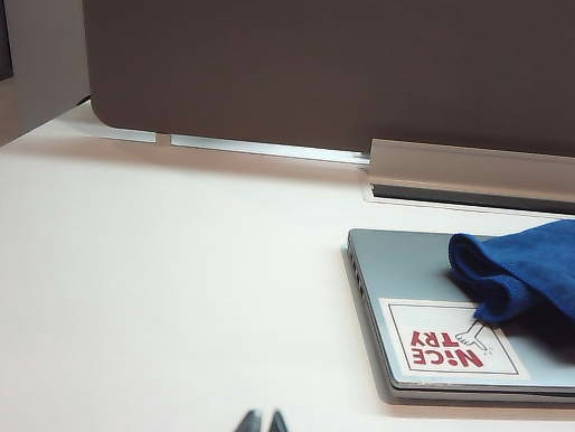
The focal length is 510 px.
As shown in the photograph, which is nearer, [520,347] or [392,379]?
[392,379]

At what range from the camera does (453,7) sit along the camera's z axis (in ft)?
2.21

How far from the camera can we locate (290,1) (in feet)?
2.27

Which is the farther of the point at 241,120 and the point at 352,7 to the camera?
the point at 241,120

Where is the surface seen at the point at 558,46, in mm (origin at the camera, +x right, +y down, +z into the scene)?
(370, -231, 684)

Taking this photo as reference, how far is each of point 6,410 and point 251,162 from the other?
50.3 cm

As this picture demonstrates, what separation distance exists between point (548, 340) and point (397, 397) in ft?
0.43

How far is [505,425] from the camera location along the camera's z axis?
321 mm

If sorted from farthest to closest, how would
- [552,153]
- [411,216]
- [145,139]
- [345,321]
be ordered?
[145,139]
[552,153]
[411,216]
[345,321]

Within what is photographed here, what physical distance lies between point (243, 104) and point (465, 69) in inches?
12.71

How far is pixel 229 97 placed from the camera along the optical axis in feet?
2.49

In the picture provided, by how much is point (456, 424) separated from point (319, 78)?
1.751ft

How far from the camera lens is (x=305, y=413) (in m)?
0.32

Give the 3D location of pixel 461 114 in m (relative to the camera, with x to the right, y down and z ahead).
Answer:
(0.255, -0.148, 0.737)

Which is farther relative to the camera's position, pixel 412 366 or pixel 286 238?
pixel 286 238

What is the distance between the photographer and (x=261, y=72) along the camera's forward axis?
2.421 feet

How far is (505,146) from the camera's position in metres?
0.75

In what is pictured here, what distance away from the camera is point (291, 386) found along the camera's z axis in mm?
343

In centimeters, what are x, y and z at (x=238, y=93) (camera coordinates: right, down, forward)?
(-7.1, -18.0, 75.6)

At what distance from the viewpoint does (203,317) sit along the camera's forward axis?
0.41 metres

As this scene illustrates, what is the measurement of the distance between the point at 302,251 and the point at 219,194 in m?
0.17

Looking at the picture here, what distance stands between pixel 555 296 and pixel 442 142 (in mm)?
431

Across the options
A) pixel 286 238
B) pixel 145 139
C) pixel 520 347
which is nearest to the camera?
pixel 520 347
